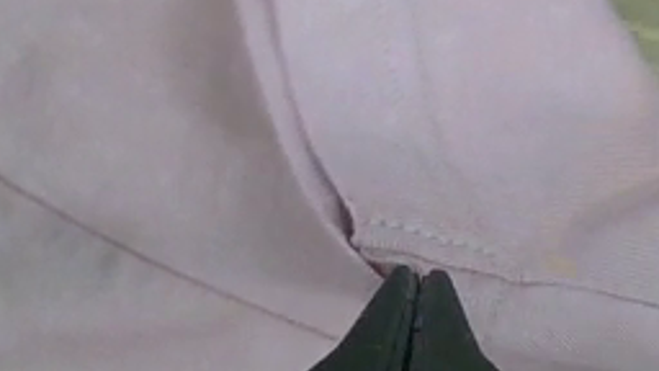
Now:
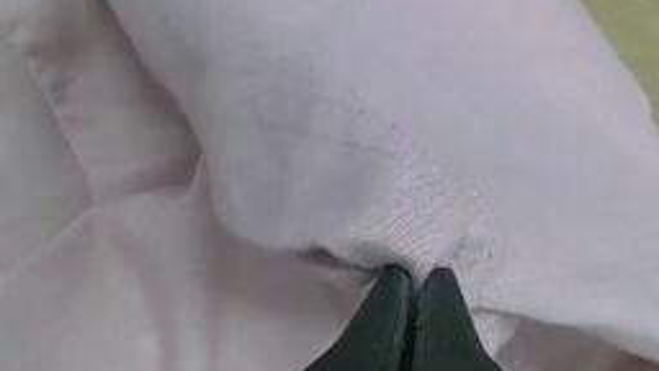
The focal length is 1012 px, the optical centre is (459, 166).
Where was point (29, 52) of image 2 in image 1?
out of view
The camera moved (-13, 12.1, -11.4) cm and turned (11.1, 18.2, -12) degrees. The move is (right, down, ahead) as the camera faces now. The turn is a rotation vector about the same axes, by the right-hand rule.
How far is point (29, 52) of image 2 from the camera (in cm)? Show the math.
Match in image 1: out of view, so can't triangulate
Estimated depth ≈ 24.5 cm
